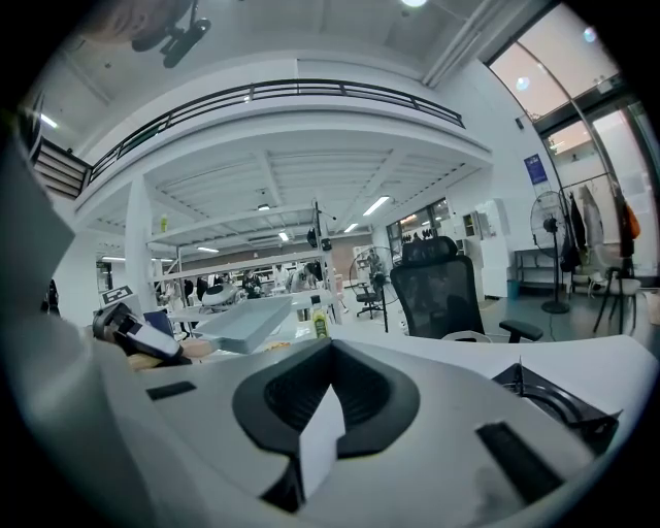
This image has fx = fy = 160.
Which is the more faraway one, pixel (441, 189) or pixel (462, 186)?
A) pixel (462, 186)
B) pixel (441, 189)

B) pixel (441, 189)

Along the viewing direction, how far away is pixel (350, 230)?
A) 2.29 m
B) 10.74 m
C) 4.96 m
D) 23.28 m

C) 4.96 m

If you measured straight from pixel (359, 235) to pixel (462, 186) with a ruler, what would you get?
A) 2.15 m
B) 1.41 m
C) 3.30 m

C) 3.30 m

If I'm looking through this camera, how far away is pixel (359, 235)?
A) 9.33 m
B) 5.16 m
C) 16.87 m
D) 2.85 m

B) 5.16 m

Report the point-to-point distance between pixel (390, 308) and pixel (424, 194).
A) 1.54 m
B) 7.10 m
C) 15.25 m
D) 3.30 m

D) 3.30 m

